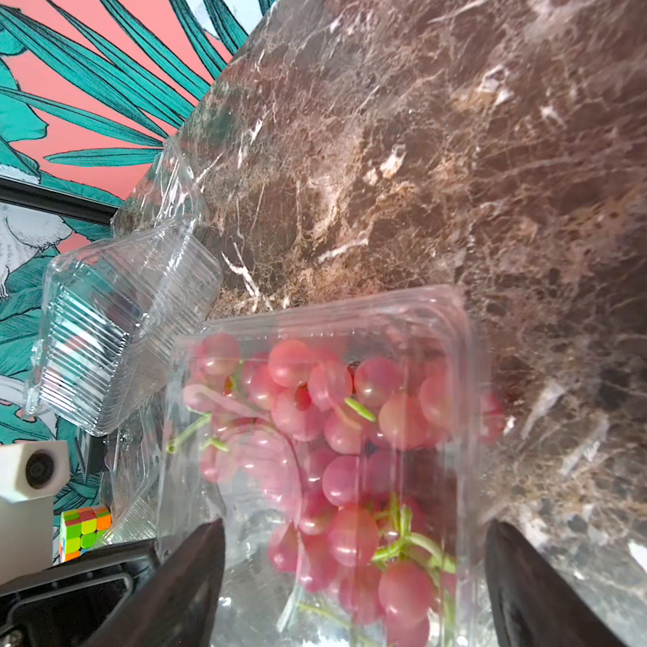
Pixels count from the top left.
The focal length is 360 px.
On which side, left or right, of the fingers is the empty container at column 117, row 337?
Pretty sure it's left.
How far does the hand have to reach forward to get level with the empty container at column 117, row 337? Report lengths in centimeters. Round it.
Around 15 cm forward.
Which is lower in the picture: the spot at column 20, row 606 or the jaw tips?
In the picture, the spot at column 20, row 606 appears lower than the jaw tips.
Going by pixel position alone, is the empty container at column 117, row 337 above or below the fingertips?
In the frame, the empty container at column 117, row 337 is above the fingertips.
